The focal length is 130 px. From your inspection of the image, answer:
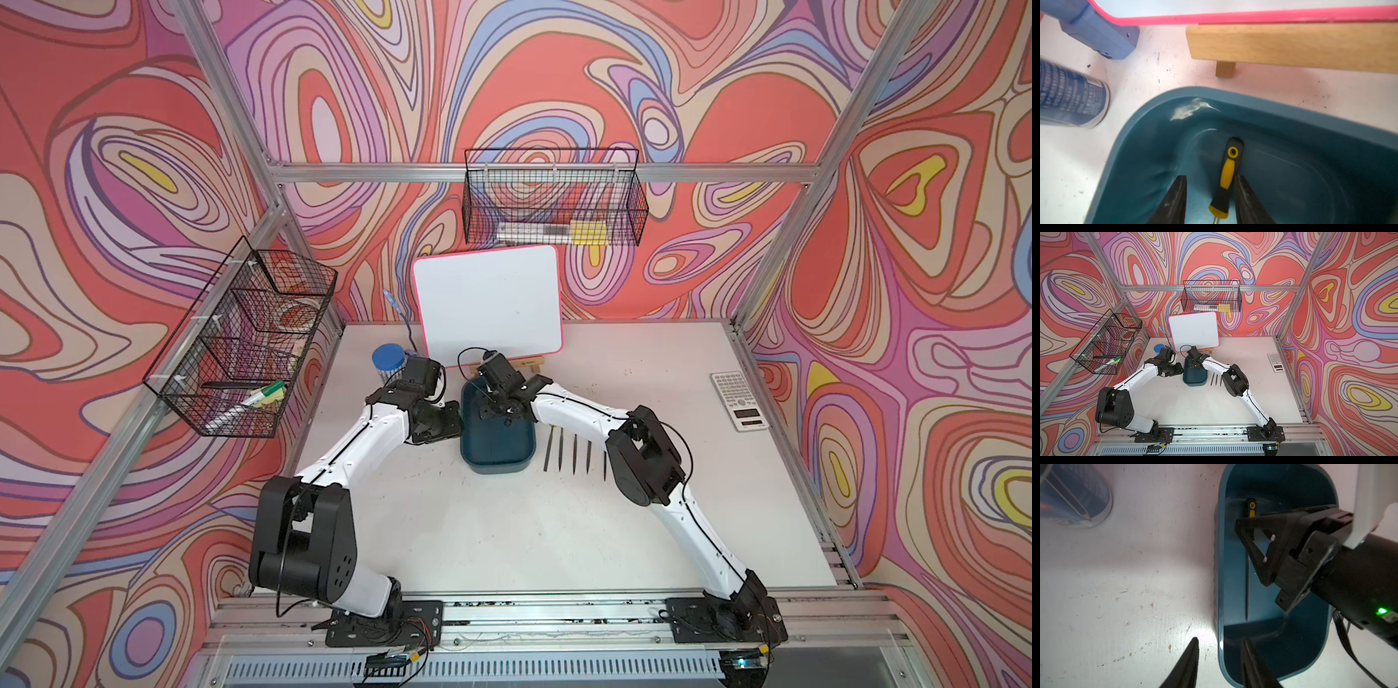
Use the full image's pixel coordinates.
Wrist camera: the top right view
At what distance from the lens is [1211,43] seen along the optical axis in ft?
0.266

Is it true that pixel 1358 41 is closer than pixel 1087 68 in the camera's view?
Yes

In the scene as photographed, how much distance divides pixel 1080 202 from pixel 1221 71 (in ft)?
0.710

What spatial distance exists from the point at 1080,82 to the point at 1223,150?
172 mm

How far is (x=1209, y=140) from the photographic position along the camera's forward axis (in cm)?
12.4

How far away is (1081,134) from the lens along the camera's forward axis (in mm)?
165

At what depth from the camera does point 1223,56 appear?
0.084 metres

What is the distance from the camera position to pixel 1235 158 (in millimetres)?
108

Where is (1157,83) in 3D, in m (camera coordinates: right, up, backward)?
(-0.068, 0.032, -0.150)

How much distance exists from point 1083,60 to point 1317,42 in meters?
0.284

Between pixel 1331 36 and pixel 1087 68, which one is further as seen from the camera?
pixel 1087 68

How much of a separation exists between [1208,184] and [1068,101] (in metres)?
0.166

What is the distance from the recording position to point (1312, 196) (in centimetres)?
9.8

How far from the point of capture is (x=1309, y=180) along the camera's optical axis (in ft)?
0.330

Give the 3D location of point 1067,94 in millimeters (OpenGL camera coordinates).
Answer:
(-153, 17, -130)

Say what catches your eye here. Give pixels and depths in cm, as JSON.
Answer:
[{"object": "wooden stand", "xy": [1291, 46], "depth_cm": 6.9}]

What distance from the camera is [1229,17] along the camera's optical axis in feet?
0.269

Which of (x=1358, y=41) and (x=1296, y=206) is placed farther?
(x=1296, y=206)
